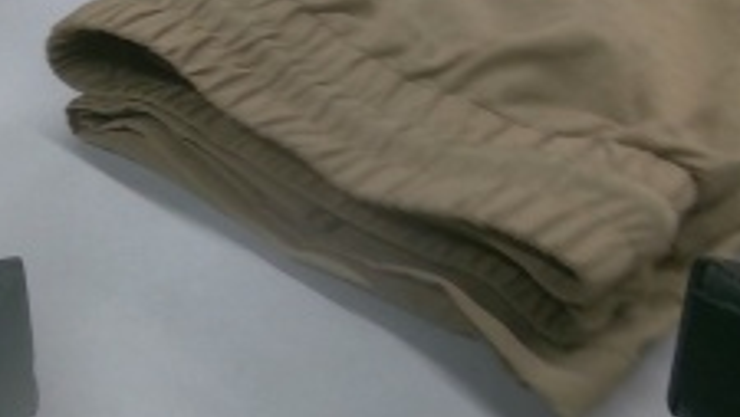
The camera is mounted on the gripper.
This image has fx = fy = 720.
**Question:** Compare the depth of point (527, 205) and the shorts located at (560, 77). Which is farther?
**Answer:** the shorts located at (560, 77)

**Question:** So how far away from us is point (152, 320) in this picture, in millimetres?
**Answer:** 176 mm

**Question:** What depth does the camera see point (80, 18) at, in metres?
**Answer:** 0.204 m

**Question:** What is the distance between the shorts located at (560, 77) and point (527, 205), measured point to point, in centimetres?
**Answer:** 5.7 cm

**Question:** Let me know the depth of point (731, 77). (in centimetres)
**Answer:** 20.8 cm

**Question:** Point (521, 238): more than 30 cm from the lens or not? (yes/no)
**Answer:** no

